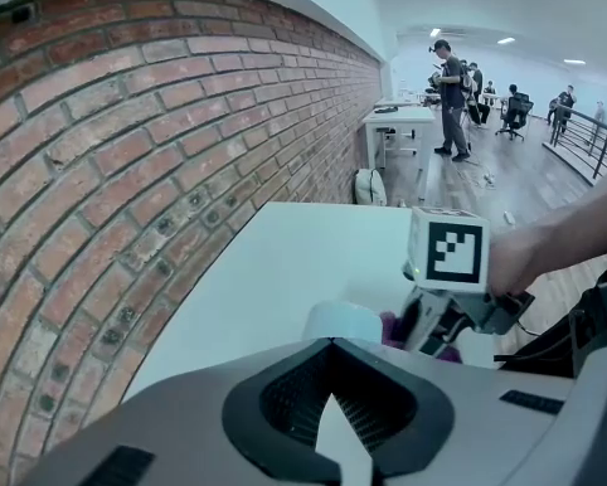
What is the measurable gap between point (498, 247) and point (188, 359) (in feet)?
1.654

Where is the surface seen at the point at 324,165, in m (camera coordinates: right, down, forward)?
(0.112, -0.446, 1.048)

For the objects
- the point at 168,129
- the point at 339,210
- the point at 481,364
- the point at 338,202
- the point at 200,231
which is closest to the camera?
the point at 481,364

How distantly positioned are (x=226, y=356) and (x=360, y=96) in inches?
89.45

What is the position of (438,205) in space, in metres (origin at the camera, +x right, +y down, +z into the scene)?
(1.401, -0.403, 1.682)

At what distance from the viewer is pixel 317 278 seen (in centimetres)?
38.3

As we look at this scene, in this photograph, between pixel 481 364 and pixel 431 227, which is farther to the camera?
pixel 481 364

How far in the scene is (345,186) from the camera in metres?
1.412

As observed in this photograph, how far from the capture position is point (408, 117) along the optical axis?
1339 mm

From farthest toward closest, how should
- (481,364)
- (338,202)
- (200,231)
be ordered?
(338,202), (200,231), (481,364)

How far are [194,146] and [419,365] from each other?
0.544 m

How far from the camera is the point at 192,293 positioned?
433mm

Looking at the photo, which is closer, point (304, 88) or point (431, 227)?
point (431, 227)

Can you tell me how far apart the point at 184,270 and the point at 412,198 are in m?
2.125

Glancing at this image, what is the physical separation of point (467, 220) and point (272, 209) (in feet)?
1.794

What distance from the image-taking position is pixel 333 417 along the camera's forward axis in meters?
0.204

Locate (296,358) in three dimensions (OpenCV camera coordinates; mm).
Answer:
(-4, 53, 80)

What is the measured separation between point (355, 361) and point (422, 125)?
6.205 ft

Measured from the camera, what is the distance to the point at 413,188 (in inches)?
78.08

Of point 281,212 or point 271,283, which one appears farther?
point 281,212

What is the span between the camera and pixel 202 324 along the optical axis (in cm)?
36.7

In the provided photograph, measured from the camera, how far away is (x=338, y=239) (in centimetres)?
44.3

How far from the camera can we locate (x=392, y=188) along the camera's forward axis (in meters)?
2.062
